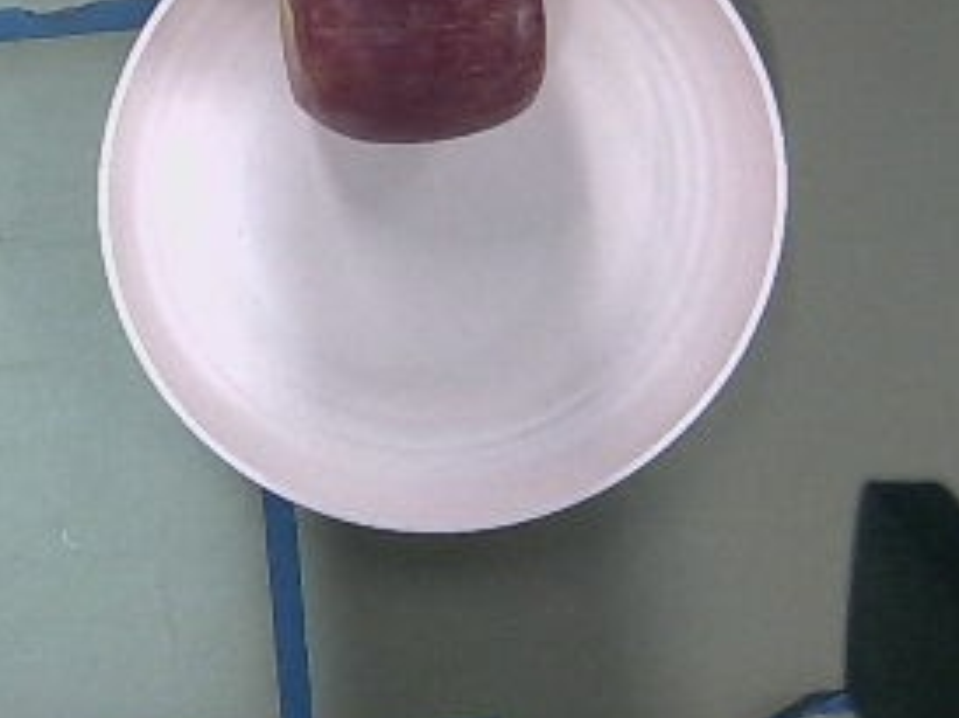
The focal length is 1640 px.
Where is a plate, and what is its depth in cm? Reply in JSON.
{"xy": [460, 348], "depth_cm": 50.0}
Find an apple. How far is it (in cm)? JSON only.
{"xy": [407, 5], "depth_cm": 40.8}
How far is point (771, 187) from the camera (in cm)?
47.4
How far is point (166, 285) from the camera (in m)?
0.49
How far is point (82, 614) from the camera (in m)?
0.52
